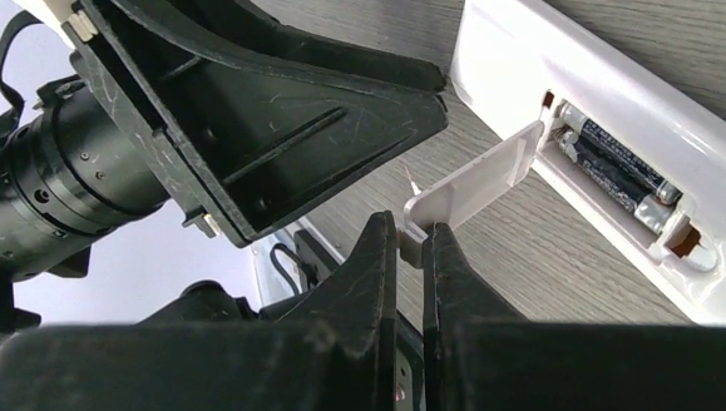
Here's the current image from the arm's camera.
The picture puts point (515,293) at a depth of 23.9cm.
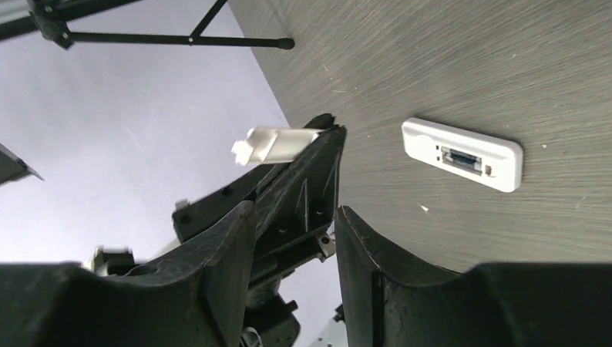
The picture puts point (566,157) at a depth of 26.2cm.
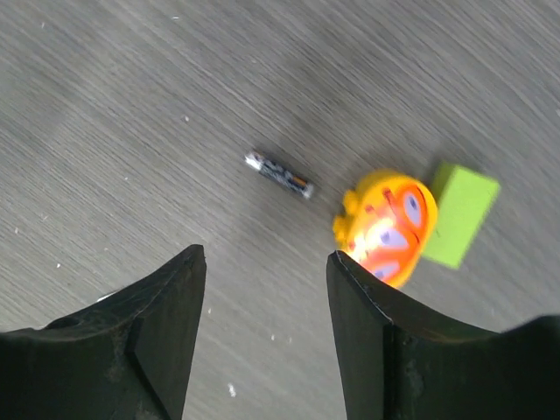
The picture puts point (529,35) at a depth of 19.7cm.
